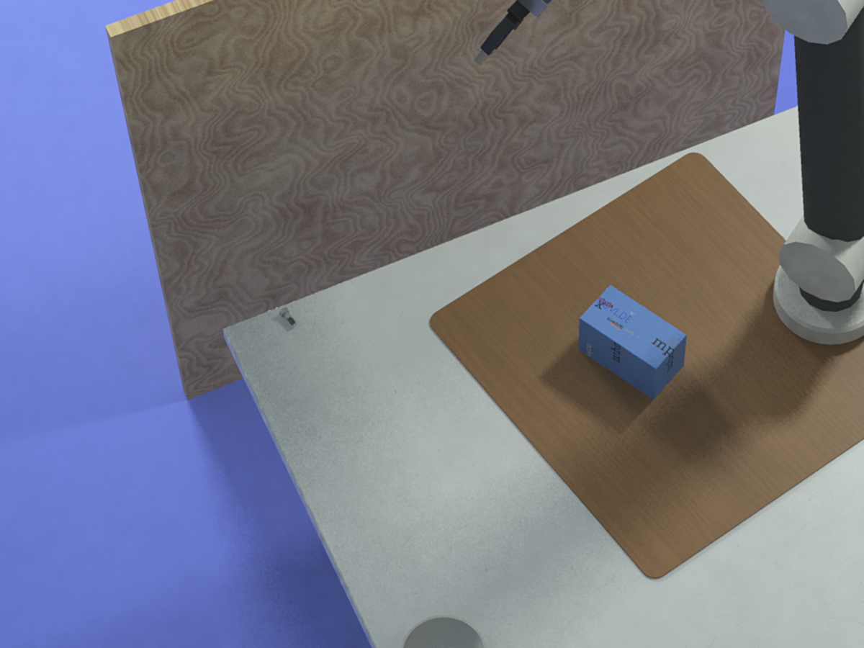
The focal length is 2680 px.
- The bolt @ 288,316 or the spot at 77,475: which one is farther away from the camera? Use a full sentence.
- In terms of distance to the camera, between the bolt @ 288,316 and the spot at 77,475 the larger belongs to the spot at 77,475.
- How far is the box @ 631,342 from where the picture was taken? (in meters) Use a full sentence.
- Along the camera's viewing axis, the box @ 631,342 is 3.32 metres out.
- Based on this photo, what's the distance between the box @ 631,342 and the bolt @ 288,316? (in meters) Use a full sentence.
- The distance from the box @ 631,342 to the bolt @ 288,316 is 0.45 metres.
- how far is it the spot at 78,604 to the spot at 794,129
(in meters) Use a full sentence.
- Going straight from the spot at 78,604 to the spot at 794,129 covers 1.25 metres.
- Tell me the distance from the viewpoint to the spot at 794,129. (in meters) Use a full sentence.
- The spot at 794,129 has a depth from the camera of 3.58 metres.
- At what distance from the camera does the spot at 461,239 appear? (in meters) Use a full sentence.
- Seen from the camera, the spot at 461,239 lies at a depth of 3.50 metres.
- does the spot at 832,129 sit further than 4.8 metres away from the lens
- no
